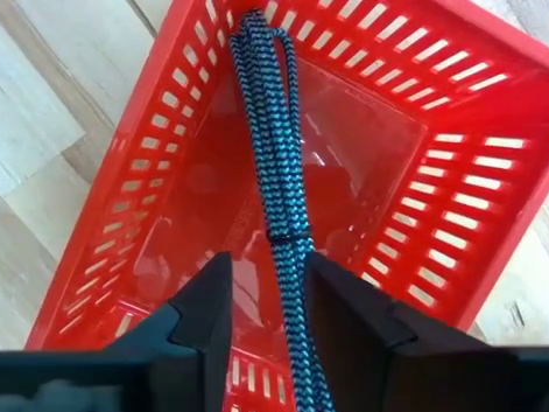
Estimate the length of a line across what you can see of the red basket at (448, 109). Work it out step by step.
Physical span: about 12.5 cm
Edges: (121, 120), (495, 280)
Span in the image = sqrt((495 - 121)^2 + (280 - 120)^2) = 407 px
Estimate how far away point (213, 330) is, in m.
0.067
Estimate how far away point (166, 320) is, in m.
0.068
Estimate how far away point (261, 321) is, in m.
0.173
